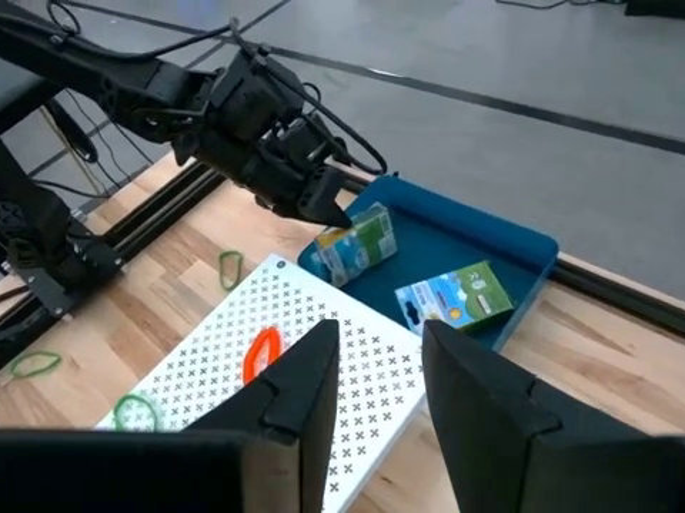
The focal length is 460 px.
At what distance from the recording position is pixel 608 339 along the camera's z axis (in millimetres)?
504

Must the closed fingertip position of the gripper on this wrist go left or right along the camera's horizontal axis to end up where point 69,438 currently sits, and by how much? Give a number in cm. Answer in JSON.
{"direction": "left", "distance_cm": 3.0}

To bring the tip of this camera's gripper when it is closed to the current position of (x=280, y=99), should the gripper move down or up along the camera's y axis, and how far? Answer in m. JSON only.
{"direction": "up", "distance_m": 0.169}

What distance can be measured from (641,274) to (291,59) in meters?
2.369

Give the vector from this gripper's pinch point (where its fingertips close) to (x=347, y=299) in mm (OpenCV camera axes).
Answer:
(-5, 22, 332)

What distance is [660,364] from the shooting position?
47.7 centimetres

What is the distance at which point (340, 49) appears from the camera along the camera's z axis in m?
2.927

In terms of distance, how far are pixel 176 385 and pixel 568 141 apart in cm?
200.1

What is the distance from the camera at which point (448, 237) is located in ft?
2.086

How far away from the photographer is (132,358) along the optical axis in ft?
2.018

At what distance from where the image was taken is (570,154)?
6.293ft

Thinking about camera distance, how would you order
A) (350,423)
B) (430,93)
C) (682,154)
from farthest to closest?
(430,93) → (682,154) → (350,423)

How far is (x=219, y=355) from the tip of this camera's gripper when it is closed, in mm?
352

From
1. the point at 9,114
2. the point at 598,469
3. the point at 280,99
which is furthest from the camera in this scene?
the point at 9,114

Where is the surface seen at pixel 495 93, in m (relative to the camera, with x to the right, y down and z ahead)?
(0.756, -0.807, 2.299)

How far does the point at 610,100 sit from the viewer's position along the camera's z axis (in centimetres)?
210.1

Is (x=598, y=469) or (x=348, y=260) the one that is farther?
(x=348, y=260)

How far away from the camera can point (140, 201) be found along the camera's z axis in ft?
2.730

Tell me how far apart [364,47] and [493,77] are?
882 millimetres

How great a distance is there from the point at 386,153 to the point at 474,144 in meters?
0.397

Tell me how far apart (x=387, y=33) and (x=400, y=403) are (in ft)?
9.868

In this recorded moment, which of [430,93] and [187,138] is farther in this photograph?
[430,93]

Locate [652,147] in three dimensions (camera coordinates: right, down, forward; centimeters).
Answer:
(123.6, -43.5, 185.4)

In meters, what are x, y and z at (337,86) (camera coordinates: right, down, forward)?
(-0.031, -0.973, 2.650)

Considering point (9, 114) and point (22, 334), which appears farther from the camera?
point (9, 114)

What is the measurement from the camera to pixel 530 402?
0.066m

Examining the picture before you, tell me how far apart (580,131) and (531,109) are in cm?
26.3
